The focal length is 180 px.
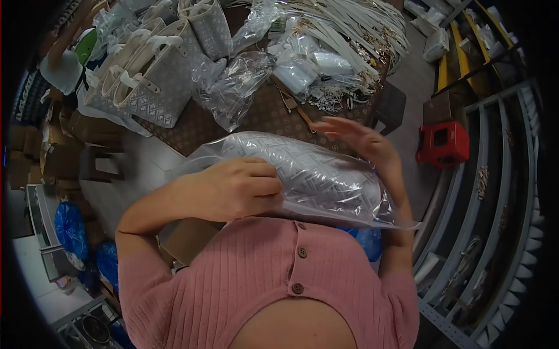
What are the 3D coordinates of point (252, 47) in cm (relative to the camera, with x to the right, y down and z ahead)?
(-11.0, -52.6, 59.2)

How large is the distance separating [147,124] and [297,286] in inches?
30.73

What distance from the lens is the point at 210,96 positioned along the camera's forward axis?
562 mm

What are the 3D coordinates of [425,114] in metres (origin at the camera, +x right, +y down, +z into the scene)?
(1.376, -0.576, 1.187)

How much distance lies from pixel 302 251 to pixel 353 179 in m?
0.137

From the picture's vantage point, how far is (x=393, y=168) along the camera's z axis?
0.277m

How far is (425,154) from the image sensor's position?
118.4 centimetres

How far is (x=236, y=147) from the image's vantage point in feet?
0.866

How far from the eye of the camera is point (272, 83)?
0.581m

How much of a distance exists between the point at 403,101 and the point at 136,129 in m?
2.016

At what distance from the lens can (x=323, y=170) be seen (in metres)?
0.260

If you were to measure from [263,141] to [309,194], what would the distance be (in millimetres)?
111

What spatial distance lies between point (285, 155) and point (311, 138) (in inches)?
13.24

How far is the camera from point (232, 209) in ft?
0.551

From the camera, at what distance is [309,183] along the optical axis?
0.254m

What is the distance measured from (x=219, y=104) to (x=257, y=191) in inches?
18.83

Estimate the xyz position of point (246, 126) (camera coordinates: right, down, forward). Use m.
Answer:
(-0.109, -0.163, 0.574)

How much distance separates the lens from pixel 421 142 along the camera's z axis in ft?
4.079
